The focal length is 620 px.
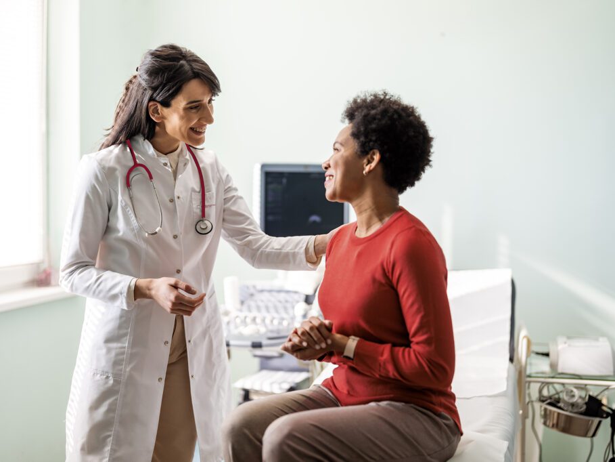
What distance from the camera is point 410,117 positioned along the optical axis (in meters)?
1.38

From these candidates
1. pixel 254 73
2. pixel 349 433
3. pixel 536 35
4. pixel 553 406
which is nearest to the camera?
pixel 349 433

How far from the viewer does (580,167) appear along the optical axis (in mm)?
2545

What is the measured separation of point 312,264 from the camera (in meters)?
1.70

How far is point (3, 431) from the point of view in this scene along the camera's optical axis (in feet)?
7.68

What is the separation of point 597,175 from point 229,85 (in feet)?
5.71

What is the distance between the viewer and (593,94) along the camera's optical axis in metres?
2.52

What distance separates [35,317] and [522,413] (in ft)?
6.19

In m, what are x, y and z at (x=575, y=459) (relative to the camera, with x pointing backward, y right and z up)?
(-2.59, 1.12, -0.95)

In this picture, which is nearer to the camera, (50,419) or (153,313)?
(153,313)

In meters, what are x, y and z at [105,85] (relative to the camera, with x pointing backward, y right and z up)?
(-2.89, -0.93, 0.67)

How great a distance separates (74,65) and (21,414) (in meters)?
1.46

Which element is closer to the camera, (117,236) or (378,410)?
(378,410)

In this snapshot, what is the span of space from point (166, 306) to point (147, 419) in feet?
1.08

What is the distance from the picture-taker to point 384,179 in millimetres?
1400

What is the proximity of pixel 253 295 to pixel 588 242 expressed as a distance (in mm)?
1397

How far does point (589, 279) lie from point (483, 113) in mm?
820

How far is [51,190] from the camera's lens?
2.75 metres

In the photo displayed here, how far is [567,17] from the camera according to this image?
8.31ft

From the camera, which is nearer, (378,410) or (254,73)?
(378,410)

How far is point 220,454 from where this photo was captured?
1.62 metres

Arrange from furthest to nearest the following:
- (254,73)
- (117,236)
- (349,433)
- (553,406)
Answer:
(254,73), (553,406), (117,236), (349,433)

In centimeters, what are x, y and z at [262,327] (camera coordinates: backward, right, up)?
(-239, -17, -37)
